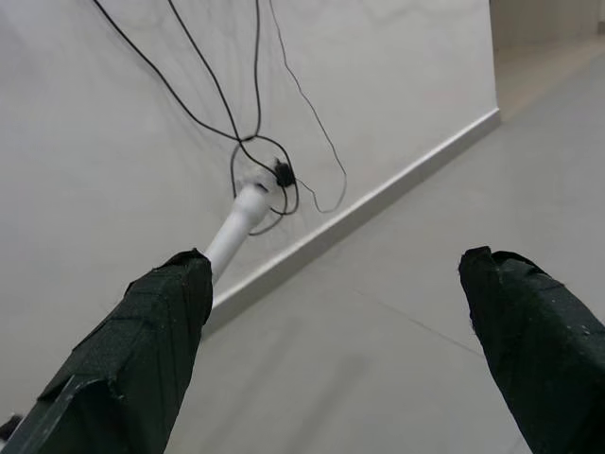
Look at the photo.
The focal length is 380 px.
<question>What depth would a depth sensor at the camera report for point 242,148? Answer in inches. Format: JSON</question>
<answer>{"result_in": 35.5}</answer>
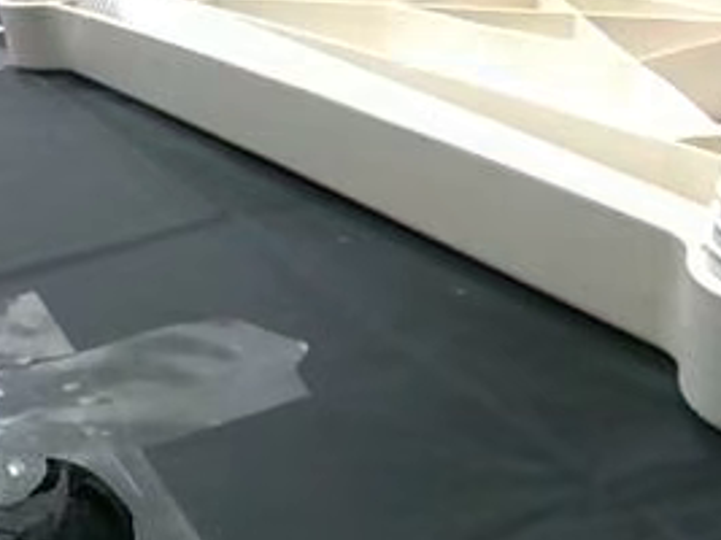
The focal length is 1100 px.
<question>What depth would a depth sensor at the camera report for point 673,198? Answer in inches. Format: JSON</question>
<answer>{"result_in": 10.7}</answer>
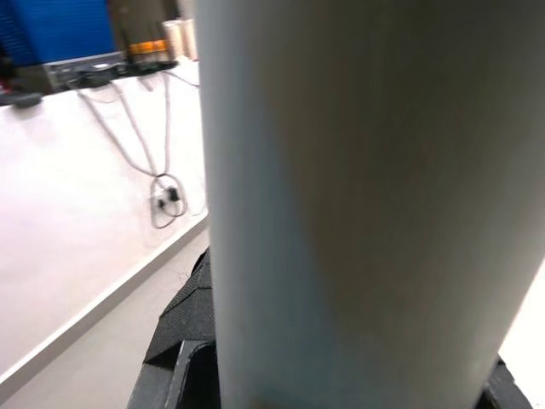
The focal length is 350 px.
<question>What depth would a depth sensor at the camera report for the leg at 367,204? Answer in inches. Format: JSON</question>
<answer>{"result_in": 1.8}</answer>
